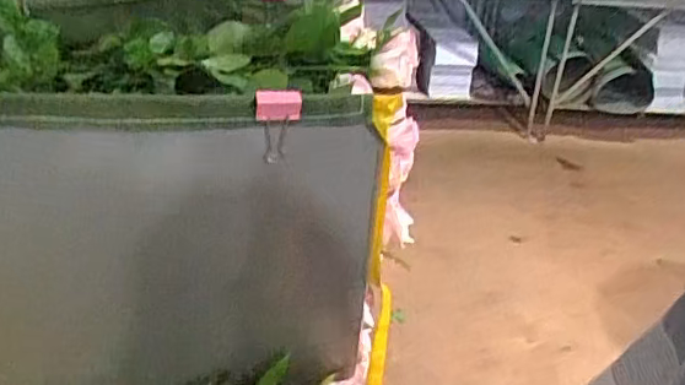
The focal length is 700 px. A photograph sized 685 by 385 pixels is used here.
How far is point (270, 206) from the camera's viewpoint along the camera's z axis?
583mm

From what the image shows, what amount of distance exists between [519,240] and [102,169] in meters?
2.029

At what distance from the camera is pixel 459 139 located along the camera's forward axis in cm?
286.0

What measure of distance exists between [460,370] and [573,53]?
1497mm

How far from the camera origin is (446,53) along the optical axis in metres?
2.871

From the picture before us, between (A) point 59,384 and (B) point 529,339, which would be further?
(B) point 529,339

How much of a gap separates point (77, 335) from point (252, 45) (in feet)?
1.078

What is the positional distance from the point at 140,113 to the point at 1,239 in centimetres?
15.7

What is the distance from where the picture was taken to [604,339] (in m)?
2.014

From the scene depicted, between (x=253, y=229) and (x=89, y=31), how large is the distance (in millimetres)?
418

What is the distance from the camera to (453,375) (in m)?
1.870

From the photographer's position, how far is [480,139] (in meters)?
2.891

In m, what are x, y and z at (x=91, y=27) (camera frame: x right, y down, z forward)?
(-0.307, -0.202, 0.851)

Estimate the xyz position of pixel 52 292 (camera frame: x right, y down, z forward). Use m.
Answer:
(-0.243, 0.084, 0.584)

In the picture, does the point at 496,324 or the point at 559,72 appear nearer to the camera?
the point at 496,324

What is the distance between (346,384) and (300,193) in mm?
191

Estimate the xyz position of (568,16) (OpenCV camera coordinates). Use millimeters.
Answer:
(887, -690, 2725)

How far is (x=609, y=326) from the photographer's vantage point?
2041 mm

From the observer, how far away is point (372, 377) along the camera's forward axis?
67.7 cm

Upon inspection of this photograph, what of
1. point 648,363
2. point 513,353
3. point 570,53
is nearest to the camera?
point 648,363

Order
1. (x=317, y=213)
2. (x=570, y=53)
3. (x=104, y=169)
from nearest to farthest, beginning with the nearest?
(x=104, y=169) < (x=317, y=213) < (x=570, y=53)

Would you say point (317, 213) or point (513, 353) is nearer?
point (317, 213)

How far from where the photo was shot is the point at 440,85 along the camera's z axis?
286.5 cm
